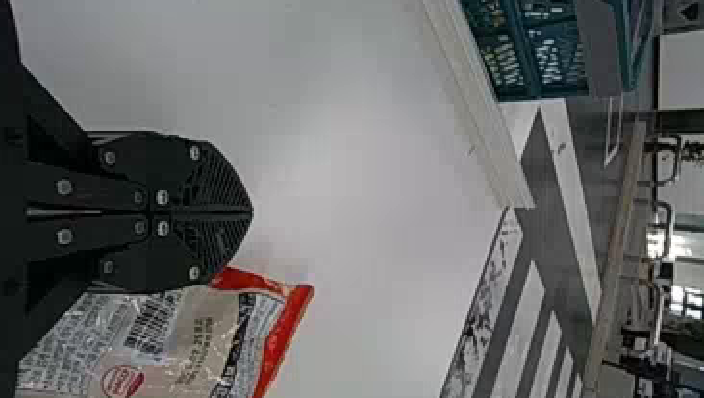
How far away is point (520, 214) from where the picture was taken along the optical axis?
9.371 ft

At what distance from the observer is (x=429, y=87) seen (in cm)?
41.4

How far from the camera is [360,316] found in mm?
354

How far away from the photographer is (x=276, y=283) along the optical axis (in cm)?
26.8

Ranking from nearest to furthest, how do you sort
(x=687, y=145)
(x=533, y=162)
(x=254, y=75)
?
(x=254, y=75) → (x=533, y=162) → (x=687, y=145)

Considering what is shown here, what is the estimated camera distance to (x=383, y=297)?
0.379 meters

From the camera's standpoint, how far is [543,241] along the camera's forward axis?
3.319m

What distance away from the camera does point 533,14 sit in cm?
37.8

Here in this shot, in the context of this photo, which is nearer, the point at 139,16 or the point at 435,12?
the point at 139,16

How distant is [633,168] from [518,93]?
7721 millimetres

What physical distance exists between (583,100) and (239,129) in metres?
4.571

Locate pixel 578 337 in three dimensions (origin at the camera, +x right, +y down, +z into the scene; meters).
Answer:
(2.678, 1.644, 4.737)

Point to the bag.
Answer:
(168, 366)

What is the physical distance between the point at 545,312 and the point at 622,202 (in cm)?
391.2

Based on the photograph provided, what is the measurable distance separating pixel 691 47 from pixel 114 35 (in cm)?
1082.8

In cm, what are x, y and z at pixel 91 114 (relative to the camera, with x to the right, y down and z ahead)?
(-11.8, -3.8, 19.6)

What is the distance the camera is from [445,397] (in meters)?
2.162

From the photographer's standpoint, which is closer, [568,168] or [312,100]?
[312,100]
